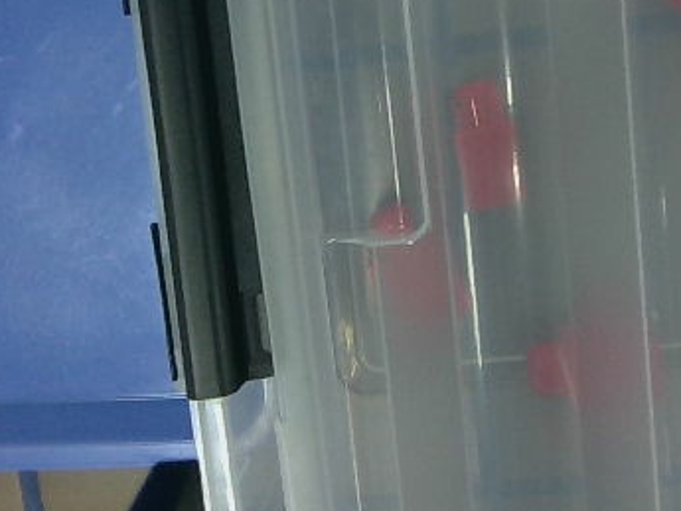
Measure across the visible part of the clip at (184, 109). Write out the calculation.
Actual span ≈ 2.6 cm
Edge pixels: (151, 113), (237, 103)
Span in the image = √((237 - 151)² + (113 - 103)²) = 87 px
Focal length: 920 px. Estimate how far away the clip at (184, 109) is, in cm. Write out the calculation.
Depth = focal length · actual span / span in the image = 920 · 2.6 / 87 = 27.5 cm
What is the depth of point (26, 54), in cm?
44.4
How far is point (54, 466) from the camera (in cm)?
45.5
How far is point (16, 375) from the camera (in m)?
0.47
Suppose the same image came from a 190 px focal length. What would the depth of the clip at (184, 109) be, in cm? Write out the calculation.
Depth = focal length · actual span / span in the image = 190 · 2.6 / 87 = 5.7 cm
